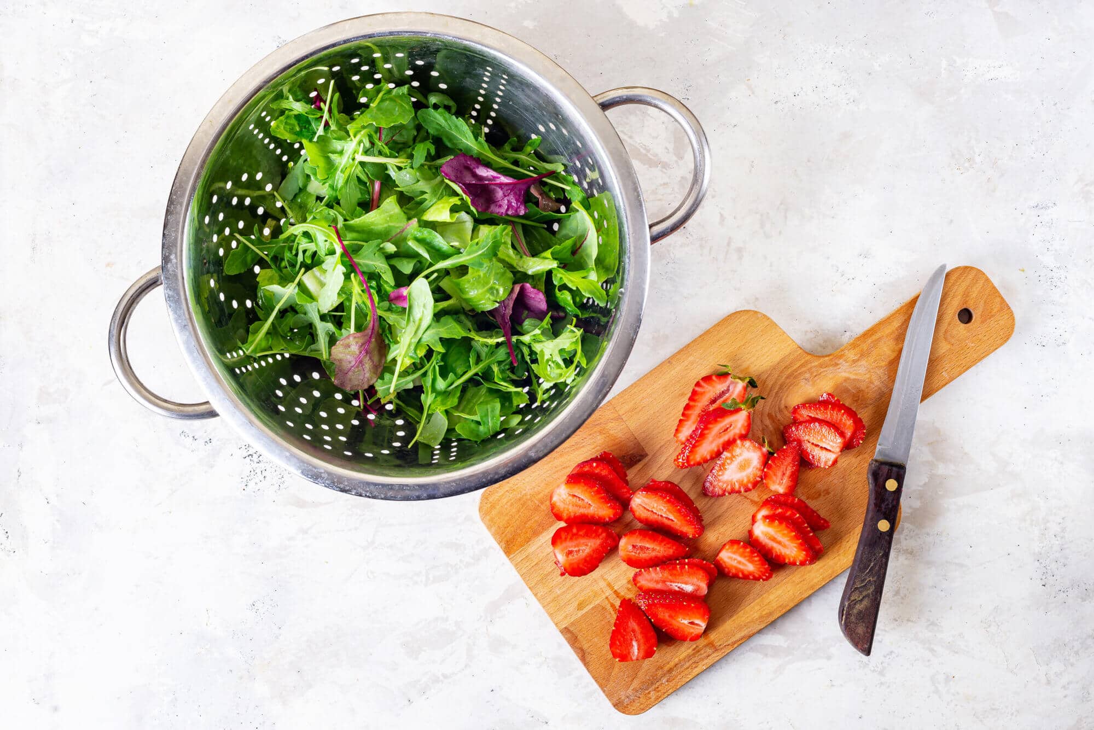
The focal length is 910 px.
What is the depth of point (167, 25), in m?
0.51
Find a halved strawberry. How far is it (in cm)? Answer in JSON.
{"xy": [710, 398], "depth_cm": 48.5}
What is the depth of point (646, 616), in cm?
48.4
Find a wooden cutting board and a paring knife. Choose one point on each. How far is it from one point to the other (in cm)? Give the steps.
Wooden cutting board: at (728, 516), depth: about 49.7 cm
Paring knife: at (888, 472), depth: about 47.8 cm
Offset in the image plane: about 8.4 cm
Depth offset = 49.7 - 47.8 = 1.9 cm
Total distance = sqrt(offset in the image plane^2 + depth offset^2) = sqrt(8.4^2 + 1.9^2) = 8.6 cm
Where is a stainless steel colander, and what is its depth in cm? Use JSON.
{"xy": [245, 201], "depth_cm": 42.6}
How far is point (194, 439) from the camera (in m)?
0.51
